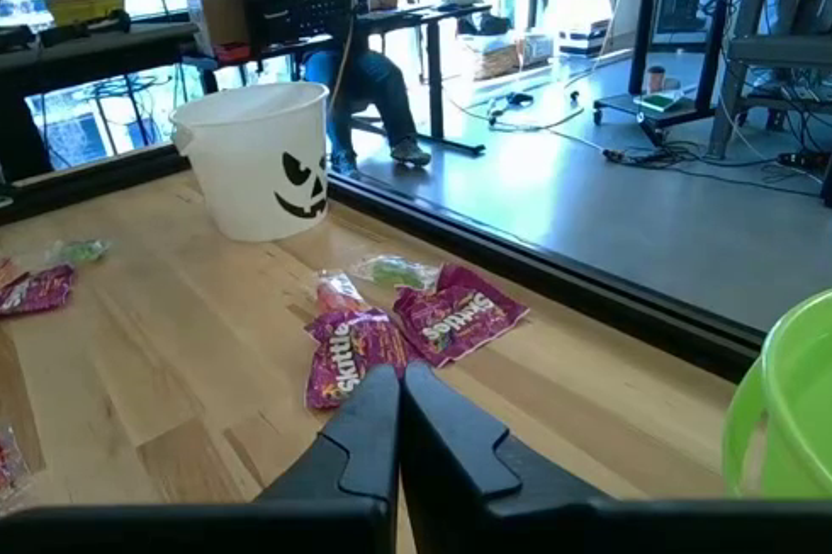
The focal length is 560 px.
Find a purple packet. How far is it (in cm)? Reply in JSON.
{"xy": [459, 316], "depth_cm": 36.4}
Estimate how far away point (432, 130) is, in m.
3.60
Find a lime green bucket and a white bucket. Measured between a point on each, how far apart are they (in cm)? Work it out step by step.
Lime green bucket: at (812, 383), depth ≈ 16.6 cm
White bucket: at (250, 130), depth ≈ 45.0 cm
Offset across the image ≈ 27.1 cm
Depth offset = 45.0 - 16.6 = 28.4 cm
Straight-line distance = √(offset across the image² + depth offset²) = √(27.1² + 28.4²) = 39.3 cm
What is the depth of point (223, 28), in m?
2.35
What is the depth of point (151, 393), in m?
0.35
